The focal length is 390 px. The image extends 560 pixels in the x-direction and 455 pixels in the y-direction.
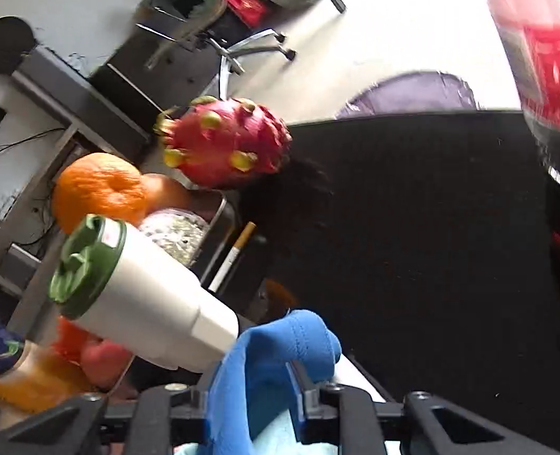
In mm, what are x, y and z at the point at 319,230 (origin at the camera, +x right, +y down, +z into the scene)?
(41, 3, 405)

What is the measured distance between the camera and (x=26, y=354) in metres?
0.312

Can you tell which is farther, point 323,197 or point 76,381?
point 323,197

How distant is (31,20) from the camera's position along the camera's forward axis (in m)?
1.733

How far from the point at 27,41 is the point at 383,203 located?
229.3 cm

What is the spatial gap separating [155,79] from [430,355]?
82.66 inches

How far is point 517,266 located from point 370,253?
135 mm

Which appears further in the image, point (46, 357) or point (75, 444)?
point (46, 357)

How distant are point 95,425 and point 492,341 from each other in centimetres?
23.1

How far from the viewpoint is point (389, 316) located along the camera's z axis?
0.283 m

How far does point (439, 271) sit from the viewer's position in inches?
11.03

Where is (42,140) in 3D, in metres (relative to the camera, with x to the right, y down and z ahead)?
(-1.340, -0.540, 1.891)

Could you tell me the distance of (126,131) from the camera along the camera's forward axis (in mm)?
2117

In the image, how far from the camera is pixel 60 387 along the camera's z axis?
325mm

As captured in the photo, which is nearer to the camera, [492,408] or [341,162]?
[492,408]

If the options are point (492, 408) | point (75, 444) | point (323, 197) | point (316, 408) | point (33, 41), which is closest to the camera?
point (75, 444)

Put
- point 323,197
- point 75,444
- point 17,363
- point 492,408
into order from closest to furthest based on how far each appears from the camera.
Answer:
point 75,444
point 492,408
point 17,363
point 323,197

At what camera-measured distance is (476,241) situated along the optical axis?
0.902ft

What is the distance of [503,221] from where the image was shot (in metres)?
0.268

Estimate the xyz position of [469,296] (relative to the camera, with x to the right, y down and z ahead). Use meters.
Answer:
(0.135, 0.045, 0.249)

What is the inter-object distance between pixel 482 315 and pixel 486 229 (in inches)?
2.97

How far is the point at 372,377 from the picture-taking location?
0.843 feet

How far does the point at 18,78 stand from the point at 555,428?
2.445 metres
